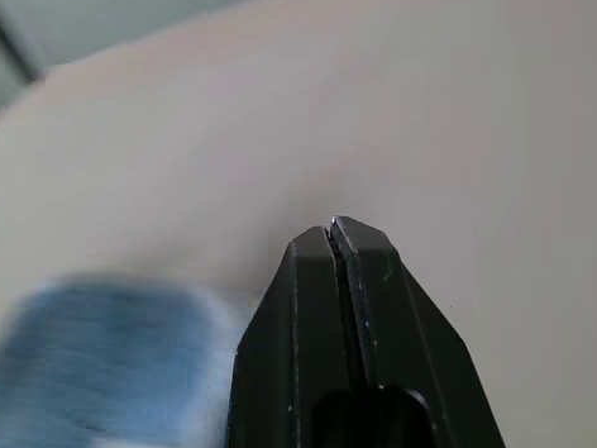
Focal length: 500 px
i need the depth for the surface at [435, 361]

Approximately 6.4 centimetres.

Please determine how far apart the surface at [435, 361] and the surface at [387, 337] are.

Approximately 0.7 centimetres.

Estimate the distance from the camera to the surface at [471, 387].

Approximately 6.2 centimetres.

From the surface at [471, 387], how far is the surface at [319, 353]?

Approximately 1.9 centimetres.

